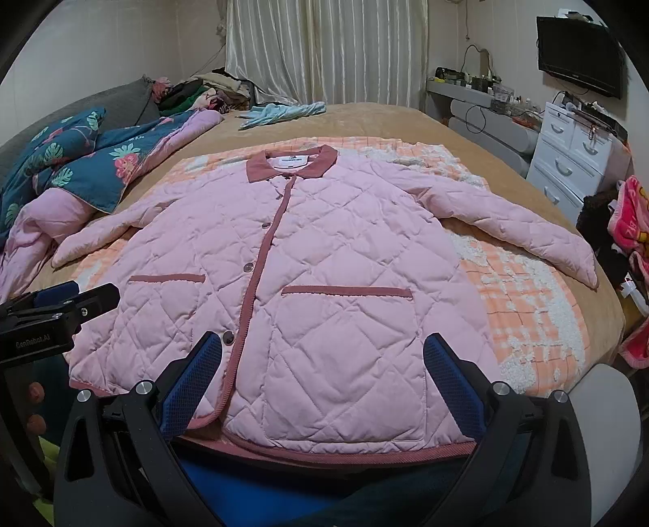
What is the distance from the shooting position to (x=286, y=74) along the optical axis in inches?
84.40

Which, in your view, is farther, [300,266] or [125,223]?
[125,223]

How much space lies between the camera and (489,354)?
0.201 m

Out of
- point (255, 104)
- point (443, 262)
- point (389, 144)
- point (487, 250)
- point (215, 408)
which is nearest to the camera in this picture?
point (215, 408)

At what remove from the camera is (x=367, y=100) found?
2.374 m

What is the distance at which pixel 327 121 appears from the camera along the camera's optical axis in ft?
3.509

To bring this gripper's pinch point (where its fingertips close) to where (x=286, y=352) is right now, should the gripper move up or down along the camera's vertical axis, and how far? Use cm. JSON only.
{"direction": "down", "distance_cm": 4.5}

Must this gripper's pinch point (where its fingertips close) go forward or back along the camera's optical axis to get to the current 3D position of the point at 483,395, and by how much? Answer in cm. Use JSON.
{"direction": "back", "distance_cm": 6.8}

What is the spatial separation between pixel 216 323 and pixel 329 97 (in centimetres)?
290.7

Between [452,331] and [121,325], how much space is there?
40.4cm

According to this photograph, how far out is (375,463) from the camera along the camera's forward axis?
0.171 m

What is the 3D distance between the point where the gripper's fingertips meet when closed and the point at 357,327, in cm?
11.4

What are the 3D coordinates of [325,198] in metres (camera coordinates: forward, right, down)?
(0.450, 0.006, -0.126)

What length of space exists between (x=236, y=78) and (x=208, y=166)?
7.471ft

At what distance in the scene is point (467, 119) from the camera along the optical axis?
1.584 meters

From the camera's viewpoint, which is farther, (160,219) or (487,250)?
(160,219)

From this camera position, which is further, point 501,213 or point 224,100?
point 224,100

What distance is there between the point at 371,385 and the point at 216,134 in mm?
1374

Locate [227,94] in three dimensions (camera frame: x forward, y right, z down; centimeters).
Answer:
(184.8, -91.3, -165.6)

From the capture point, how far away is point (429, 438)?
0.564 feet

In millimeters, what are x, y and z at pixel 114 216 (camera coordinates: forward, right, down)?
(501, -575, -139)

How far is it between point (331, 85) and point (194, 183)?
2.531m

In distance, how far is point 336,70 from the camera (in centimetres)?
213.2

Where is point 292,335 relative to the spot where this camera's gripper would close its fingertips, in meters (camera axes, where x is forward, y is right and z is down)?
(0.107, -0.031, 0.031)

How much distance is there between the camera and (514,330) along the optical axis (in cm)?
24.2

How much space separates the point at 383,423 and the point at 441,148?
0.861 m

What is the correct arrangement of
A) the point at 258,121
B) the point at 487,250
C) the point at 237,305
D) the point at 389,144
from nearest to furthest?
the point at 237,305, the point at 487,250, the point at 389,144, the point at 258,121
